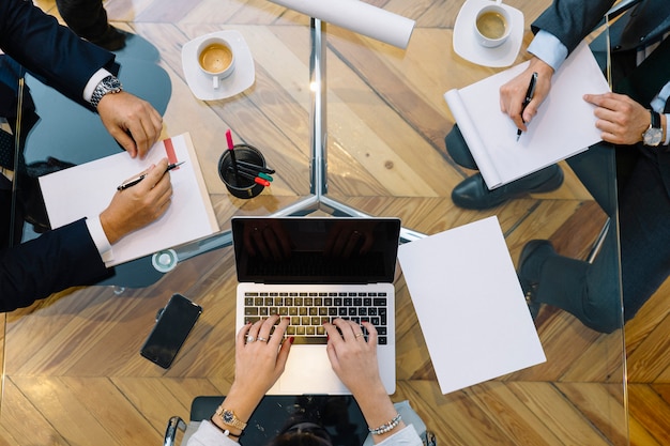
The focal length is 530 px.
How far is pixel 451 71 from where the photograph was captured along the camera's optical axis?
1.27 metres

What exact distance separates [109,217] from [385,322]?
630mm

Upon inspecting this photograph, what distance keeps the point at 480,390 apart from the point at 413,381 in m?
0.15

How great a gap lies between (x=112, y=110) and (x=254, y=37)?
1.21 feet

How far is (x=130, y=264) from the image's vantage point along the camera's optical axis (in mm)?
1185

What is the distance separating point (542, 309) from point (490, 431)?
0.29 meters

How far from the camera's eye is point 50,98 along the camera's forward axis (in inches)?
50.0

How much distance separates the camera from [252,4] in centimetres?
129

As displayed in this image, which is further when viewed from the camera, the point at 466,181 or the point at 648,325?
the point at 648,325

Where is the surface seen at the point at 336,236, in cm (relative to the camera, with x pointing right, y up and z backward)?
(0, -3, -105)

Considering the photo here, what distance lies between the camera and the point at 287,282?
1.14 m

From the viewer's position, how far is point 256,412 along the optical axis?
1152mm

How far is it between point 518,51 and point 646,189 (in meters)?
0.52

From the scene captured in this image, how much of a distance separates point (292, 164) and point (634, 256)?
3.06ft

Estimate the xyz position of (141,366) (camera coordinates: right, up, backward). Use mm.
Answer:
(-423, -314, -1163)

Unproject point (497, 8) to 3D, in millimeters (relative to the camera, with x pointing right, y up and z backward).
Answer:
(373, 495, -1222)

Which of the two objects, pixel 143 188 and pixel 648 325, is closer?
pixel 143 188

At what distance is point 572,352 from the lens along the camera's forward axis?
1178 mm

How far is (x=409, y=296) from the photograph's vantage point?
3.86 ft

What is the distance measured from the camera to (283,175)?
123 centimetres
